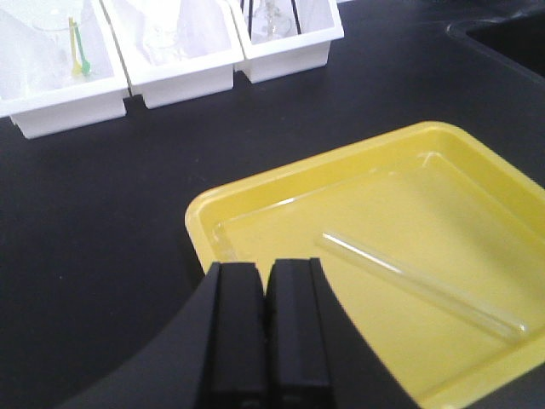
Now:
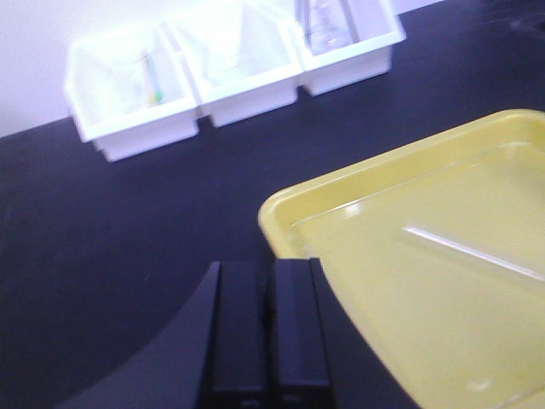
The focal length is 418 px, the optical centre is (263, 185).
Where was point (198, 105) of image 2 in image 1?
[129, 85]
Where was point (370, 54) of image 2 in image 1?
[310, 47]
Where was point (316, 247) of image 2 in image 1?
[239, 251]
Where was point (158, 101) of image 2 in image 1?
[86, 73]
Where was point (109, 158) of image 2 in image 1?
[27, 135]
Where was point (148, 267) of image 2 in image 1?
[65, 263]
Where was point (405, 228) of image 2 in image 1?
[323, 234]
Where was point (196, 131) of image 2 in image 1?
[126, 111]
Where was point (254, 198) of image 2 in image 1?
[181, 194]
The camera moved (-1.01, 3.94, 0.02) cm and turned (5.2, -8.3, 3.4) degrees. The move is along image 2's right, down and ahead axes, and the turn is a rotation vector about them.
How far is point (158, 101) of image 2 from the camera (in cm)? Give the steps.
Match in image 1: (86, 73)
Lens distortion: small
Without the rotation = (86, 73) rotated by (-5.2, 8.3, -3.4) degrees = (152, 125)
Parallax in y = 125 − 101 = 24 px
Pixels from centre = 125 − 185 = -60 px
Depth = (focal length × move down − pixels from centre × move ahead) ÷ parallax = (418 × 3.94 − (-60) × 0.02) ÷ 24 = (1646.92 − (-1.2)) ÷ 24 = 1648.12 ÷ 24 = 68.7 cm
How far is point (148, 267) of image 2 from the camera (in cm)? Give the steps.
Match in image 1: (65, 263)
Lens distortion: small
Without the rotation = (65, 263) rotated by (-5.2, 8.3, -3.4) degrees = (137, 307)
Parallax in y = 307 − 267 = 40 px
Pixels from centre = 307 − 185 = 122 px
Depth = (focal length × move down − pixels from centre × move ahead) ÷ parallax = (418 × 3.94 − 122 × 0.02) ÷ 40 = (1646.92 − 2.44) ÷ 40 = 1644.48 ÷ 40 = 41.1 cm
